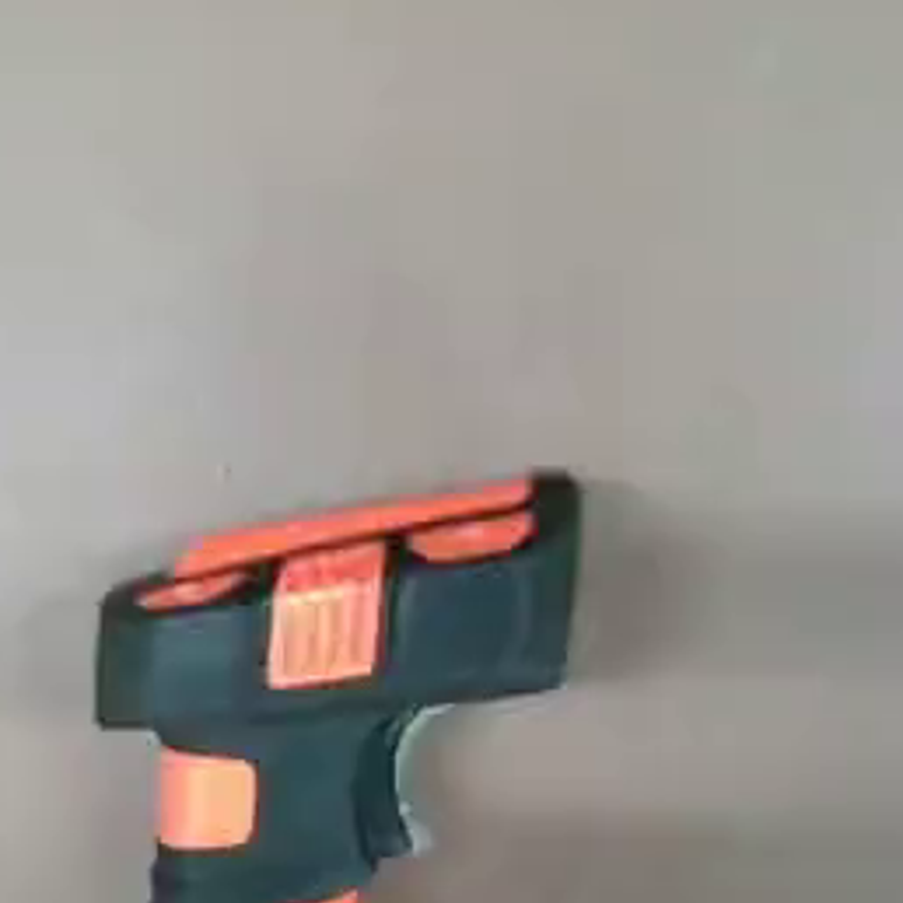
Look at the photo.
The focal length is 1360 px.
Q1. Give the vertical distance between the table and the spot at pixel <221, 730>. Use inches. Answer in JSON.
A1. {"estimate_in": 2.2}

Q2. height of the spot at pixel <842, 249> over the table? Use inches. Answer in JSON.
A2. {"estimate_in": 0.0}

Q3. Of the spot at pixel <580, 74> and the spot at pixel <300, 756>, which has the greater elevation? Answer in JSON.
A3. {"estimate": "spot at pixel <300, 756>"}

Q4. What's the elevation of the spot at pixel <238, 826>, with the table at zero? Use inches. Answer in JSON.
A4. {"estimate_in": 2.0}

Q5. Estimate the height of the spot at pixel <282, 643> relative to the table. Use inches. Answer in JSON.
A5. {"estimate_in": 2.5}

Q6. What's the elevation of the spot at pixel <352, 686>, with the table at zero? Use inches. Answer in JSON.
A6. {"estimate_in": 2.5}

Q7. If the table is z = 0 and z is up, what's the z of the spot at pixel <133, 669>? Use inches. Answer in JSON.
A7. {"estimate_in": 2.1}

